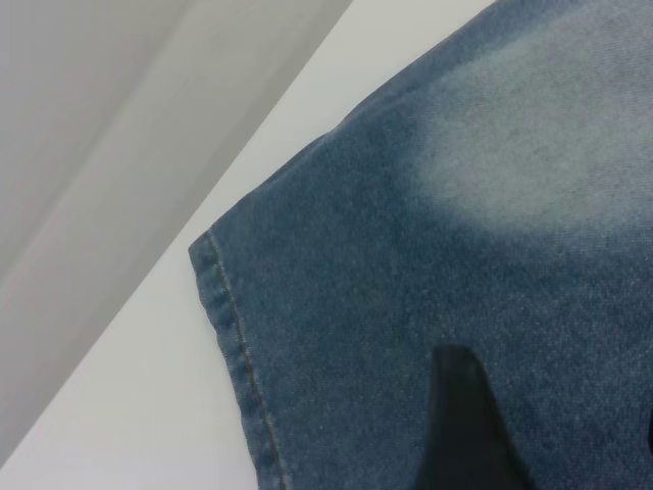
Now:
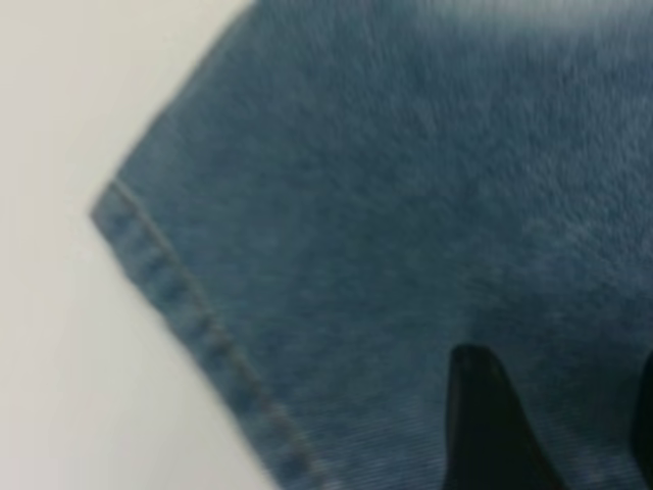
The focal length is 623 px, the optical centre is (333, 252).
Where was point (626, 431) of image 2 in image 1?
moved
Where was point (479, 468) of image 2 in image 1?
on the gripper
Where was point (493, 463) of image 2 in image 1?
on the gripper
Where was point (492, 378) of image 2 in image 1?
on the gripper
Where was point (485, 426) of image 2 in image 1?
on the gripper
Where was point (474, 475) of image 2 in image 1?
on the gripper
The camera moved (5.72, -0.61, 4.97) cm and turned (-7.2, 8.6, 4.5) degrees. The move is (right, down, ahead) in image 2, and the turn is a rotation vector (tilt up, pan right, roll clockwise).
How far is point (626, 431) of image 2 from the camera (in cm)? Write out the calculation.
Same point in image 1: it moved, so can't triangulate
Depth by eye ~ 13.0 cm
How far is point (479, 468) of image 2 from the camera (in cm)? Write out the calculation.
Same point in image 1: it moves with the camera, so can't triangulate
Depth by eye ~ 8.3 cm
